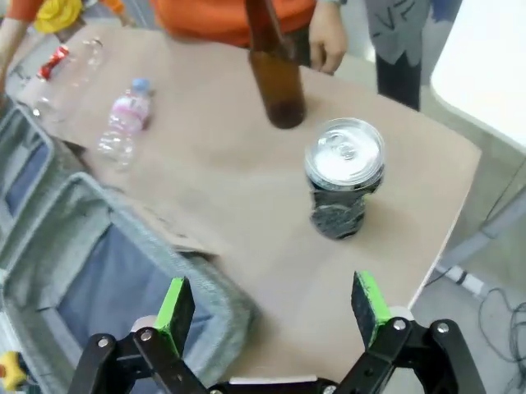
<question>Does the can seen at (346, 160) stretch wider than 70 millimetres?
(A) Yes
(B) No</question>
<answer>(B)</answer>
